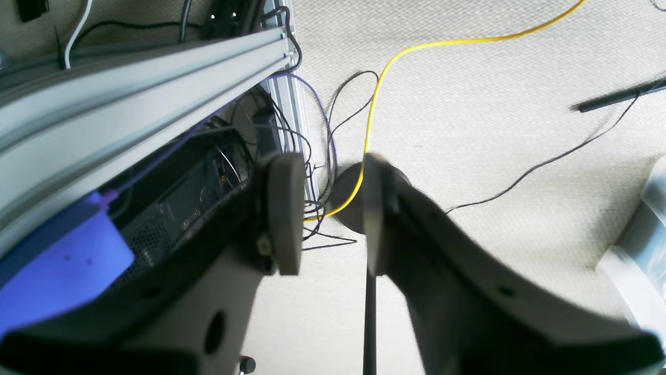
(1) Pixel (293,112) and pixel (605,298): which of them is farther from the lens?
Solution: The farther one is pixel (605,298).
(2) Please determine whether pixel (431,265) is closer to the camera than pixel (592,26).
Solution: Yes.
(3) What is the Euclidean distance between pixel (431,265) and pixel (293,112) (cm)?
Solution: They're about 63.8 cm apart.
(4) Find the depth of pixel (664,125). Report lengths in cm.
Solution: The depth is 60.3 cm.
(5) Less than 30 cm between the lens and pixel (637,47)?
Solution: No.
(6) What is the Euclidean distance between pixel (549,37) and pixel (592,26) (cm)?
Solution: I get 7.1 cm.
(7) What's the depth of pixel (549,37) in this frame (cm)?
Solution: The depth is 55.4 cm.
